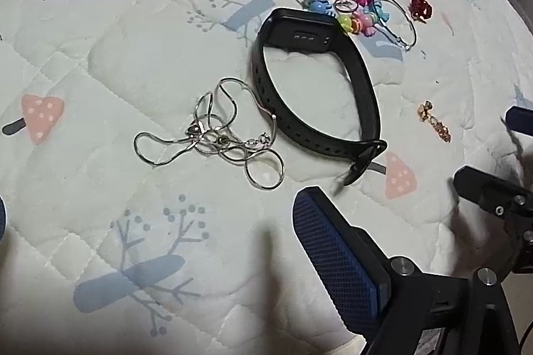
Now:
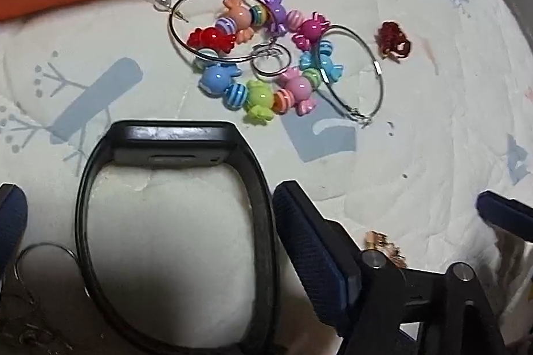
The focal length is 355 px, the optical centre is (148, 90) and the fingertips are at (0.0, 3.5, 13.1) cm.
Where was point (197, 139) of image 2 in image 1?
[319, 22]
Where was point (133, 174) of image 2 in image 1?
[279, 52]
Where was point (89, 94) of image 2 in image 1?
[245, 8]
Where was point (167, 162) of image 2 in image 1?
[299, 41]
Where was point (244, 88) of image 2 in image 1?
[334, 14]
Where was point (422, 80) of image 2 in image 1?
[444, 36]
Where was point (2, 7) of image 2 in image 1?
out of view
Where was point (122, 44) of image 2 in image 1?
out of view
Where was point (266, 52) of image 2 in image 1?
[342, 2]
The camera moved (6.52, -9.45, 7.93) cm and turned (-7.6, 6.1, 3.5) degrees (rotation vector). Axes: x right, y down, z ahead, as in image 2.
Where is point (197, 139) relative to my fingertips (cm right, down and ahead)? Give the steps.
Same point in image 1: (319, 22)
Lens distortion: too large to triangulate
Depth ≈ 13.2 cm
Right of the camera = (x - centre x) · depth / focal length = (197 - 148) · 13.2 / 355 = 1.8 cm
Down from the camera = (y - centre y) · depth / focal length = (139 - 90) · 13.2 / 355 = 1.8 cm
Offset = (right, down, depth) - fingertips = (1.8, 1.8, 13.2) - (0.0, 3.5, 13.1) = (1.8, -1.7, 0.1) cm
Between the fingers? maybe
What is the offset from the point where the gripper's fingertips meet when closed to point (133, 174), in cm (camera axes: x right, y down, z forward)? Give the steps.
Same point in image 1: (279, 52)
Lens distortion: small
Corrected for the turn = (279, 52) rotated by (7.6, -6.1, -3.5) degrees = (236, -1)
Disparity in y = -1 - 174 = -175 px
Pixels from centre = -1 - 90 = -91 px
Depth = (focal length · move down - pixels from centre · move ahead) / disparity = (355 · (-9.45) - (-91) · 7.93) / (-175) = (-3354.75 - (-721.63)) / (-175) = -2633.12 / (-175) = 15.0 cm
Right of the camera = (x - centre x) · depth / focal length = (133 - 148) · 15.0 / 355 = -0.6 cm
Down from the camera = (y - centre y) · depth / focal length = (174 - 90) · 15.0 / 355 = 3.5 cm
Offset = (right, down, depth) - fingertips = (-0.6, 3.5, 15.0) - (0.0, 3.5, 13.1) = (-0.6, 0.0, 1.9) cm
Between the fingers? no
